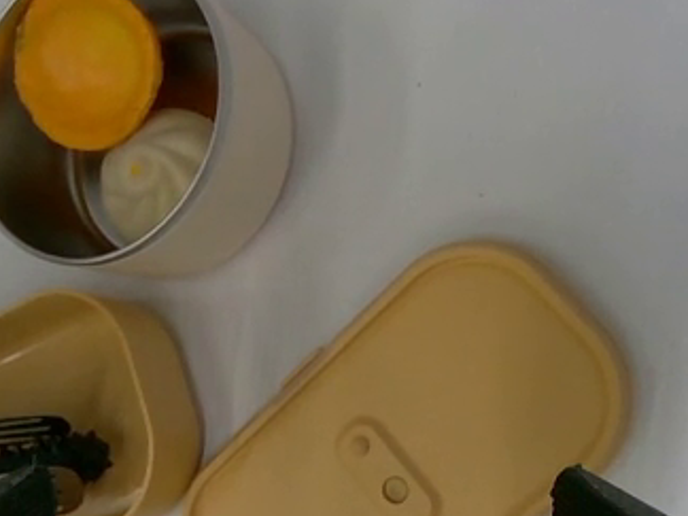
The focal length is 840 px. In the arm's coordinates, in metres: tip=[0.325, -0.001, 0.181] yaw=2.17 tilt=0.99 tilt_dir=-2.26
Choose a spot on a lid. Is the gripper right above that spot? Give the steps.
Lid: at (410, 451)
Spot straight below the gripper: (476, 450)
Error right in the picture ≈ -0.024 m
Error up in the picture ≈ 0.000 m
Picture right, in the arm's axes = (cos(yaw), sin(yaw)) = (cos(2.17), sin(2.17)) = (-0.564, 0.826)
Picture up, in the arm's axes = (-sin(yaw), cos(yaw)) = (-0.826, -0.564)
Move = error right · picture right + error up · picture up = -0.024 · (-0.564, 0.826) + 0.000 · (-0.826, -0.564) = (0.014, -0.020) m
New position = tip + move = (0.325, -0.001) + (0.014, -0.020) = (0.339, -0.021) m
Length of the move = √(0.014² + (-0.020)²) = 0.024 m
Lined up (within 0.02 m)? 0.024 ≥ 0.02, so no
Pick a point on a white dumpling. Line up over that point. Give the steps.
White dumpling: at (151, 168)
Spot straight below the gripper: (476, 450)
Error right in the picture ≈ -0.115 m
Error up in the picture ≈ 0.105 m
Picture right, in the arm's axes = (cos(yaw), sin(yaw)) = (cos(2.17), sin(2.17)) = (-0.564, 0.826)
Picture up, in the arm's axes = (-sin(yaw), cos(yaw)) = (-0.826, -0.564)
Move = error right · picture right + error up · picture up = -0.115 · (-0.564, 0.826) + 0.105 · (-0.826, -0.564) = (-0.022, -0.154) m
New position = tip + move = (0.325, -0.001) + (-0.022, -0.154) = (0.303, -0.155) m
Length of the move = √((-0.022)² + (-0.154)²) = 0.156 m
Lined up already (within 0.02 m)? 0.156 ≥ 0.02, so no
